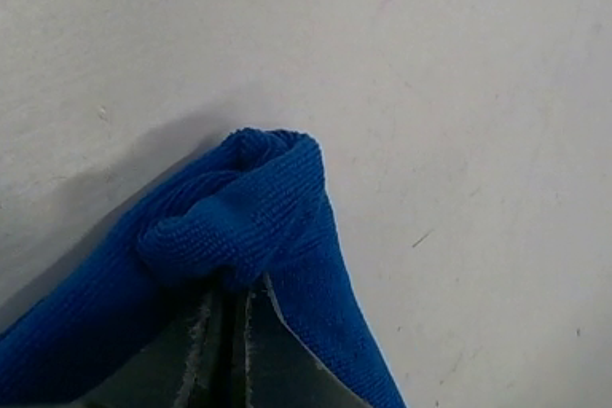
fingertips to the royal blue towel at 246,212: 2.1 centimeters
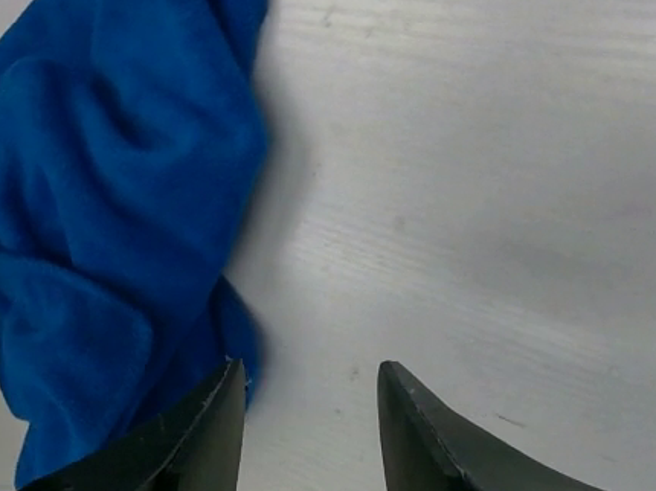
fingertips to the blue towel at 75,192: 12.7 centimeters
